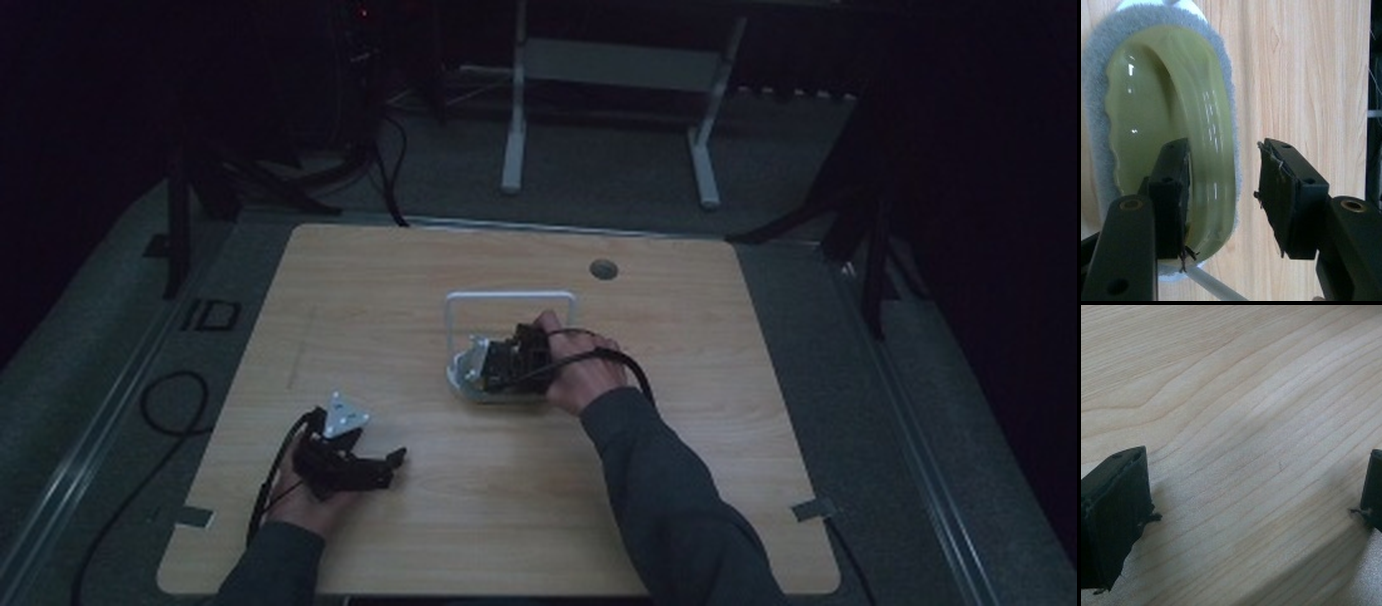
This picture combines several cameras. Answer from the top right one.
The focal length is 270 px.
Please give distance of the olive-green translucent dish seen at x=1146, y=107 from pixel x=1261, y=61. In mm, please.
155 mm.

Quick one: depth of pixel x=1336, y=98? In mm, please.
331 mm.

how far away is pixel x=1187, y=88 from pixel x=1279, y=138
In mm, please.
185 mm.

